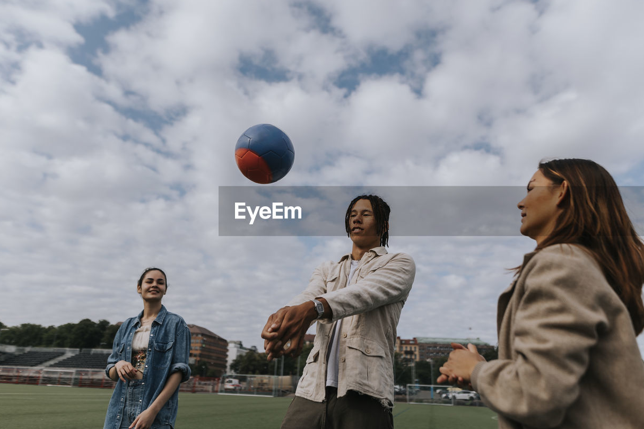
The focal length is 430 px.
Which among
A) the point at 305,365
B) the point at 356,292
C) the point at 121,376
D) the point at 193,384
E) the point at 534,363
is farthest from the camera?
the point at 193,384

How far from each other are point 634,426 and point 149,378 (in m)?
3.15

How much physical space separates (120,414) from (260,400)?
27723 millimetres

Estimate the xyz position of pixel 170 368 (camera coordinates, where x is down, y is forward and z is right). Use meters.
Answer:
(1.24, 3.52, -1.23)

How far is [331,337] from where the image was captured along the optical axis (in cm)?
250

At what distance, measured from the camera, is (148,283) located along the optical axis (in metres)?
3.83

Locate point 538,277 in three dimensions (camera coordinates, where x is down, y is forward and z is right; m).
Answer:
(0.20, 1.38, 0.68)

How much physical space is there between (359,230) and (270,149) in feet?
5.67

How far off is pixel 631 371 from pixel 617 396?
8 centimetres

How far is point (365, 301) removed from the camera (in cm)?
218

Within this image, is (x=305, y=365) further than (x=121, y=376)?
No

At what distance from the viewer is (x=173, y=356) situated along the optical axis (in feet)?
11.8

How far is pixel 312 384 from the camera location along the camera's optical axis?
94.4 inches

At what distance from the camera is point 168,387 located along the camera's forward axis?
11.1ft

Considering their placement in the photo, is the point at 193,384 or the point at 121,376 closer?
the point at 121,376

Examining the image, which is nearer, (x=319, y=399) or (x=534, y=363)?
(x=534, y=363)

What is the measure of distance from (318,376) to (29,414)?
1228 centimetres

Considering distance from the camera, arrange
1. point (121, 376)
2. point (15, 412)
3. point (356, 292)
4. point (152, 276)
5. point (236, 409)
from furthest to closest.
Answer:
point (236, 409) > point (15, 412) > point (152, 276) > point (121, 376) > point (356, 292)

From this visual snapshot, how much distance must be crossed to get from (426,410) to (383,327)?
24.8 m

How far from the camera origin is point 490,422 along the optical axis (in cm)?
1625

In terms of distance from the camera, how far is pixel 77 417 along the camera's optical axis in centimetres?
1135

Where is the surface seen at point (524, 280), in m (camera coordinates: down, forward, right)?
(0.22, 1.47, 0.68)

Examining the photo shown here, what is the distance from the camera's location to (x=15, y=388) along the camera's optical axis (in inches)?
965
